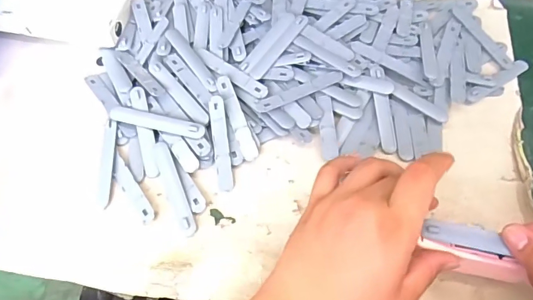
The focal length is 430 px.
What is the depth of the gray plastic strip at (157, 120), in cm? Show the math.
Endpoints: (109, 111), (204, 133)
Real span ≈ 9.3 cm
Span in pixels = √((204 − 109)² + (133 − 111)²) = 98 px
Depth = focal length × real span / span in pixels = 430 × 9.3 / 98 = 40.8 cm
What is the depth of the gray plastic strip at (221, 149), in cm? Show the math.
Endpoints: (215, 95), (226, 191)
Real span ≈ 9.0 cm
Span in pixels = √((226 − 215)² + (191 − 95)²) = 97 px
Depth = focal length × real span / span in pixels = 430 × 9.0 / 97 = 39.9 cm
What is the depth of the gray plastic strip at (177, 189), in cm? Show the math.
Endpoints: (157, 143), (190, 236)
Real span ≈ 8.9 cm
Span in pixels = √((190 − 157)² + (236 − 143)²) = 99 px
Depth = focal length × real span / span in pixels = 430 × 8.9 / 99 = 38.7 cm
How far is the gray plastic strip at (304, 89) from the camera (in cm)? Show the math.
Endpoints: (257, 109), (342, 73)
Real span ≈ 9.1 cm
Span in pixels = √((342 − 257)² + (109 − 73)²) = 92 px
Depth = focal length × real span / span in pixels = 430 × 9.1 / 92 = 42.5 cm
